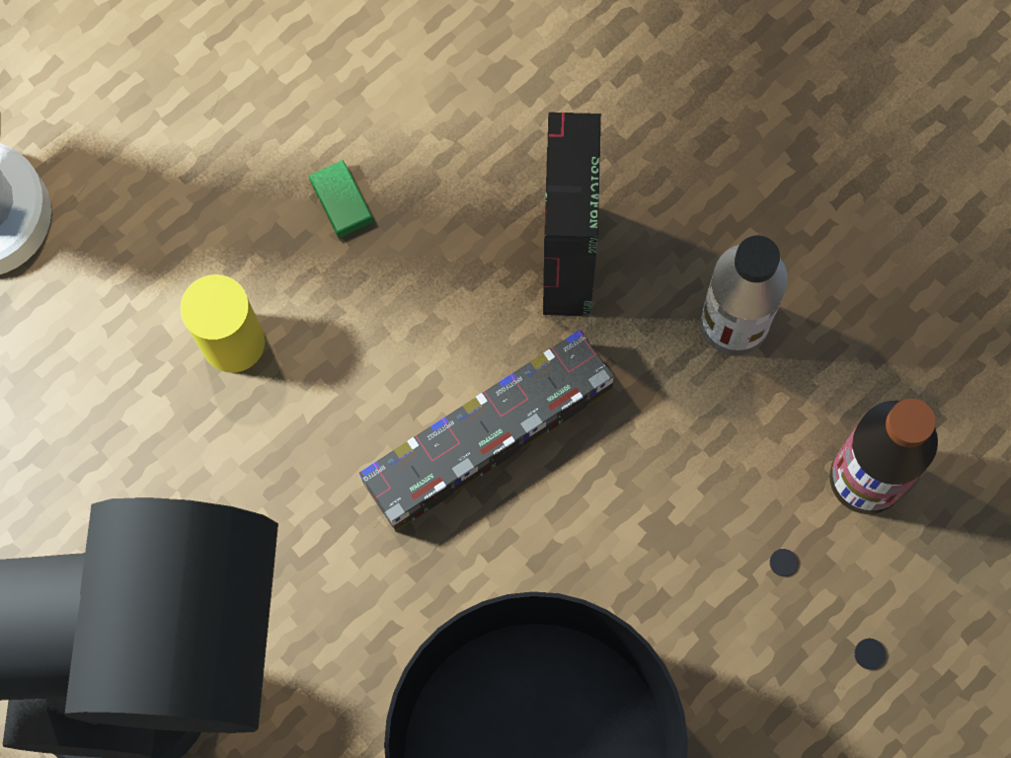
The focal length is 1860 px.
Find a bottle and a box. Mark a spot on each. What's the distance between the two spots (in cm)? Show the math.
Bottle: pixel (743, 296), depth ≈ 130.1 cm
Box: pixel (487, 430), depth ≈ 136.2 cm
Difference in the image plane ≈ 20.3 cm
Depth difference = 136.2 − 130.1 = 6.1 cm
Total distance = √(difference in the image plane² + depth difference²) = √(20.3² + 6.1²) = 21.2 cm
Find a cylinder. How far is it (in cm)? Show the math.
Position in the image: (222, 323)
Opposite edges: (194, 338), (252, 309)
Apparent span = √((252 − 194)² + (338 − 309)²) = 65 px
Real span ≈ 4.6 cm
Depth = focal length × real span ÷ apparent span = 1860 × 4.6 ÷ 65 = 131.6 cm
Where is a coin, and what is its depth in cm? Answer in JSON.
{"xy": [783, 562], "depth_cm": 137.1}
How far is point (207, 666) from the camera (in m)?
0.904
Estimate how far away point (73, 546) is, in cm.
138.4
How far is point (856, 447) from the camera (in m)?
1.276
